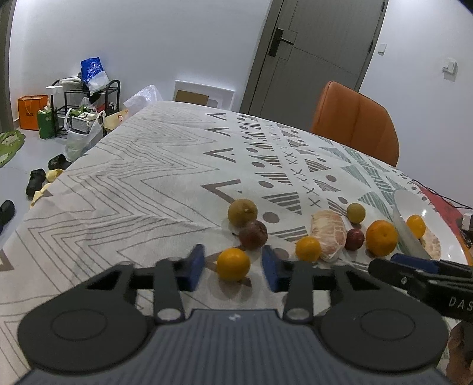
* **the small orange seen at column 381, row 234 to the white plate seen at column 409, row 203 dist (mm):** 184
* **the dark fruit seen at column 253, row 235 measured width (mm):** 25
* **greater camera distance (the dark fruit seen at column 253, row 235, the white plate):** white plate
